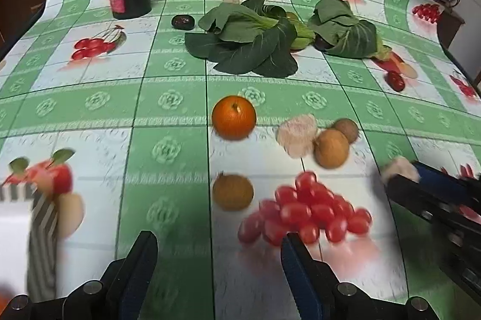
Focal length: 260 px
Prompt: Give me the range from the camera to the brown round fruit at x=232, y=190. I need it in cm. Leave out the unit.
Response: 15.3

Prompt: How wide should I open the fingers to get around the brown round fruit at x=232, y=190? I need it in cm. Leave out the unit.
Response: 2.5

